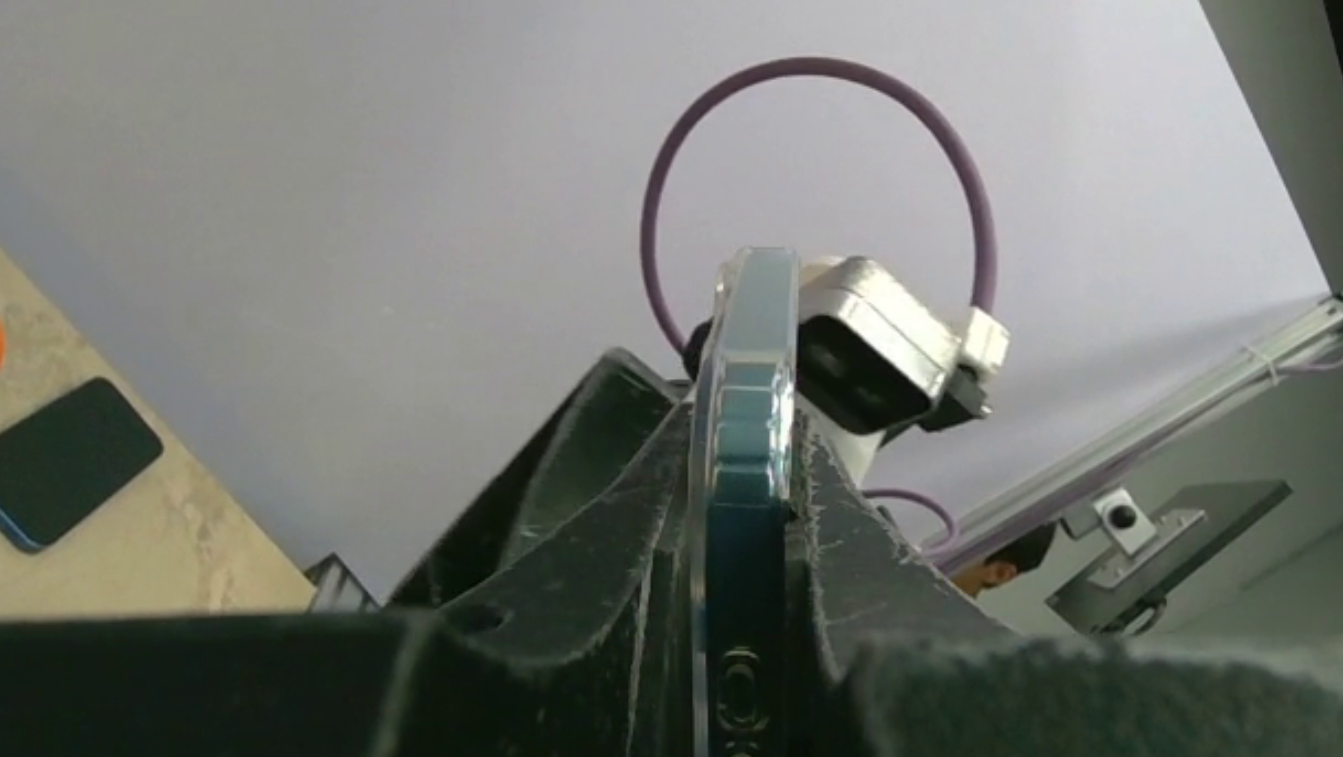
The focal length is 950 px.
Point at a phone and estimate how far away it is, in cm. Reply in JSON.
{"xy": [47, 471], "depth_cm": 57.9}
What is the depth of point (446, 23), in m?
0.70
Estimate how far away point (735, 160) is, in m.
0.78
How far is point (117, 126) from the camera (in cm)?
66.6
